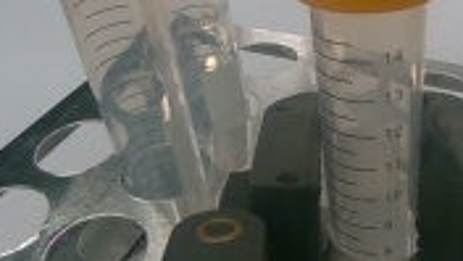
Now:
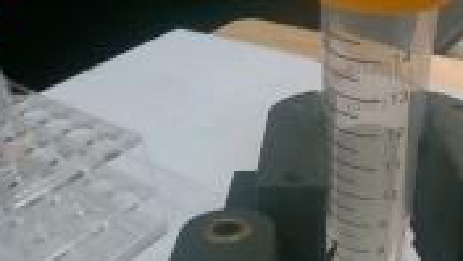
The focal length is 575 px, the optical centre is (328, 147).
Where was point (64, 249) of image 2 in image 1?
out of view
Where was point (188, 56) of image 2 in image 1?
out of view
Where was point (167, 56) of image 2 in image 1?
out of view
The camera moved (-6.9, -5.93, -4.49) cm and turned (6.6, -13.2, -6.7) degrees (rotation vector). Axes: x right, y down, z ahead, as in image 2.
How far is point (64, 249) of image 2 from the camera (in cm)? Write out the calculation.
In image 1: out of view, so can't triangulate
Depth by eye ≈ 34.9 cm
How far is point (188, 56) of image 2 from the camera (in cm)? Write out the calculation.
In image 1: out of view, so can't triangulate
Depth by eye ≈ 59.6 cm
